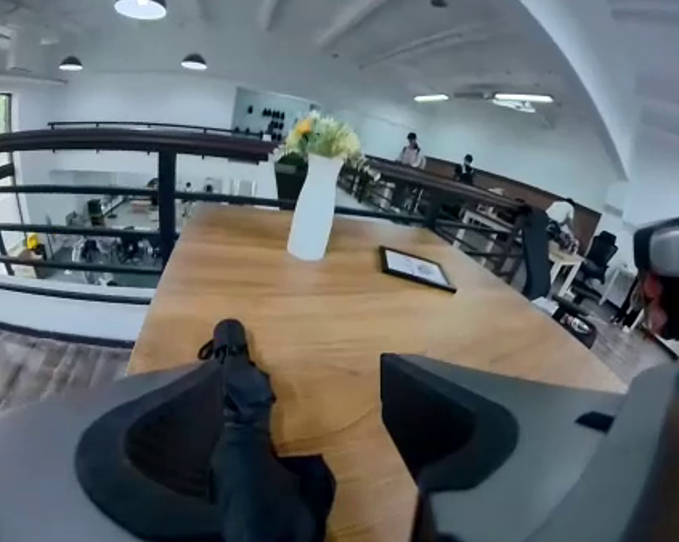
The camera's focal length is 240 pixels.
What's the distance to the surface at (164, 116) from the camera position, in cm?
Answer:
Roughly 421.5 cm from the viewpoint.
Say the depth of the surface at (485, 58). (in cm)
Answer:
Close to 319.0 cm.
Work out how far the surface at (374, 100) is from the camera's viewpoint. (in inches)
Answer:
Maybe 239.0 in.
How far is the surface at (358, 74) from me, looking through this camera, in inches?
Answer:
214.9 in from the camera.
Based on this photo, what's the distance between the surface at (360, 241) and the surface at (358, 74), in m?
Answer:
About 7.069 m.
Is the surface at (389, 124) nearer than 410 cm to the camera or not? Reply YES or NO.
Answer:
NO
